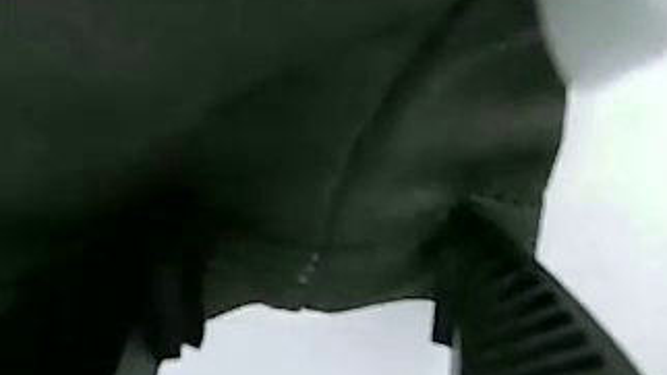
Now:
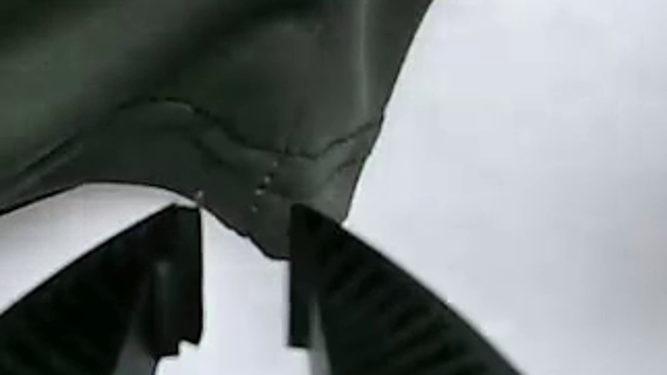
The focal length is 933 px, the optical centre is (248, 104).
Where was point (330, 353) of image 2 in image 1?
on the gripper
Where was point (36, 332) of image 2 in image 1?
on the gripper
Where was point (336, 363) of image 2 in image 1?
on the gripper
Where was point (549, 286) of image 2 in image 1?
out of view
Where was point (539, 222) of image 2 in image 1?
out of view
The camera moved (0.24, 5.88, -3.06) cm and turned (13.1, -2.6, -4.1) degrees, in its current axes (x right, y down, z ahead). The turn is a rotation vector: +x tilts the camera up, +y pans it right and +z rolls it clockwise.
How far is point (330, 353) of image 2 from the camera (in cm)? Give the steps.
Match in image 1: it moves with the camera, so can't triangulate
Depth by eye ≈ 10.3 cm
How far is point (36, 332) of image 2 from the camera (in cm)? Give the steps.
Match in image 1: it moves with the camera, so can't triangulate
Depth by eye ≈ 10.4 cm
